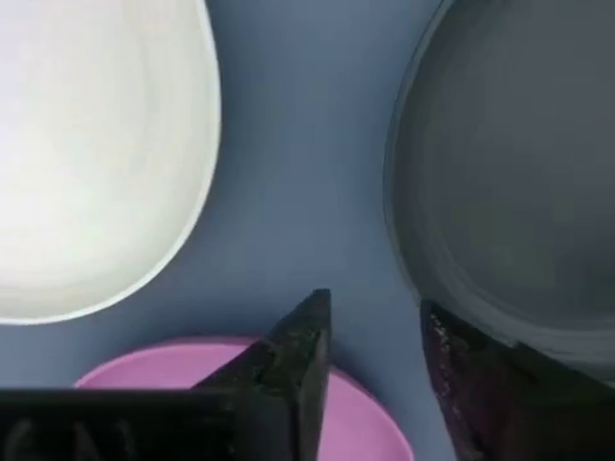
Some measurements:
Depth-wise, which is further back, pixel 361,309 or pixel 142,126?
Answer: pixel 361,309
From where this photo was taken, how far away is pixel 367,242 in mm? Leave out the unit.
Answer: 187
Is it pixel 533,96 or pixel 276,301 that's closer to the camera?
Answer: pixel 533,96
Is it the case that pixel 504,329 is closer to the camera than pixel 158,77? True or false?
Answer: false
